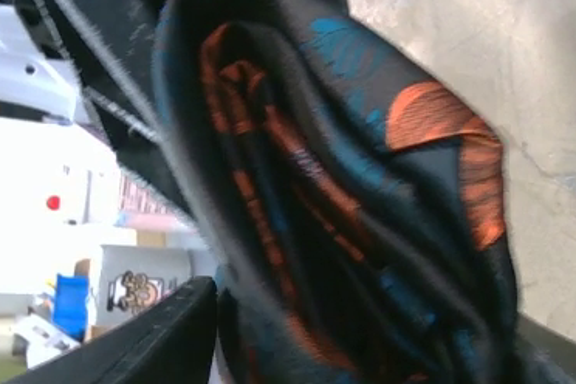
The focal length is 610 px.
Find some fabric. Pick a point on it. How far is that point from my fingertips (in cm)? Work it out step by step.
Where the fingertips would meet: at (330, 284), depth ≈ 14.9 cm
Fabric: at (339, 177), depth ≈ 10.4 cm
Ahead = object depth - fingertip depth = 10.4 - 14.9 = -4.5 cm
Right of the fingertips ≈ 0.2 cm
Down from the fingertips ≈ -2.4 cm
Distance = √(ahead² + right² + down²) = √((-4.5)² + 0.2² + (-2.4)²) = 5.1 cm
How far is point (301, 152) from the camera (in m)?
0.111
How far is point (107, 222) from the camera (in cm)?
68.7
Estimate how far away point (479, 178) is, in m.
0.091
